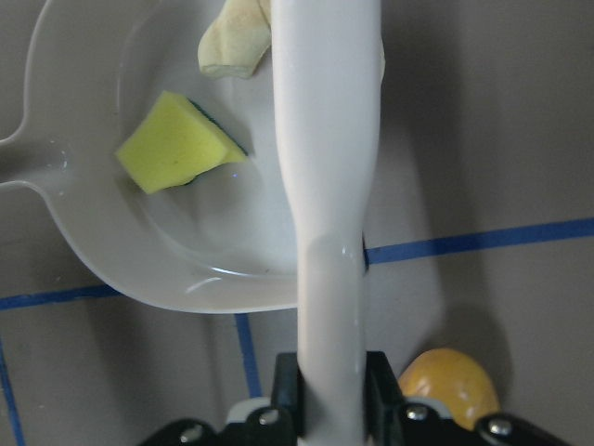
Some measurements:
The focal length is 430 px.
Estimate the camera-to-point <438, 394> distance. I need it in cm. 21.8 centimetres
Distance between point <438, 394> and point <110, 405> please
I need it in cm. 26.3 centimetres
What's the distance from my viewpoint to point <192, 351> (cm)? 31.6 centimetres
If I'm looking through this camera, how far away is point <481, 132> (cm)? 24.0 centimetres
